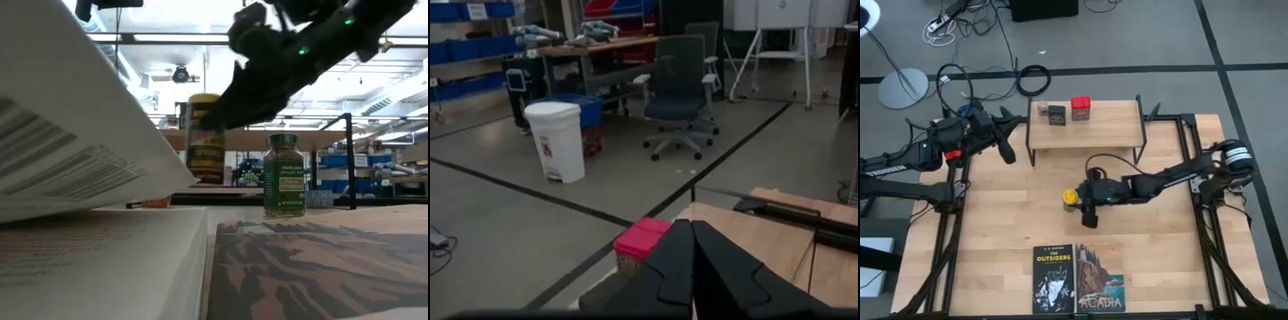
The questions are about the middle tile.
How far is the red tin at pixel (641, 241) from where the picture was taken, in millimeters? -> Around 360 millimeters.
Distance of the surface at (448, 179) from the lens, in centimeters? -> It's about 319.0 centimeters away.
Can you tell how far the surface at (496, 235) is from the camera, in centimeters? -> Depth: 225.5 centimeters.
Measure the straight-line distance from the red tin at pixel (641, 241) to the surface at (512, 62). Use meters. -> About 3.802 meters.
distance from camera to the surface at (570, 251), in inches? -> 79.6 inches or so.
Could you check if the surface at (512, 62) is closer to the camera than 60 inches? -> No
